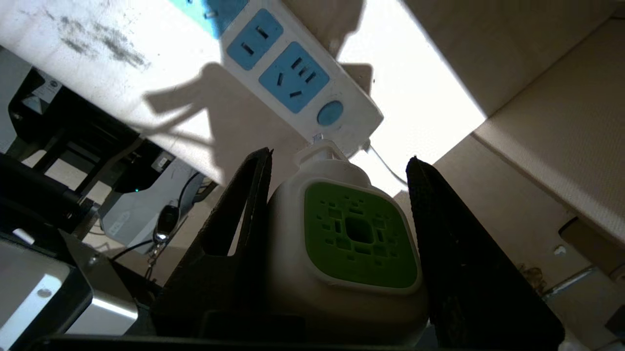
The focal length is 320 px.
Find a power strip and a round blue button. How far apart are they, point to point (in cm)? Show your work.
Power strip: at (312, 92), depth ≈ 20.9 cm
Round blue button: at (330, 112), depth ≈ 21.9 cm
Difference across the image ≈ 1.7 cm
Depth difference = 21.9 − 20.9 = 1.0 cm
Total distance = √(difference across the image² + depth difference²) = √(1.7² + 1.0²) = 2.0 cm
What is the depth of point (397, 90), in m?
0.248
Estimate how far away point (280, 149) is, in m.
0.261
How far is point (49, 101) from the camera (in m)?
0.738
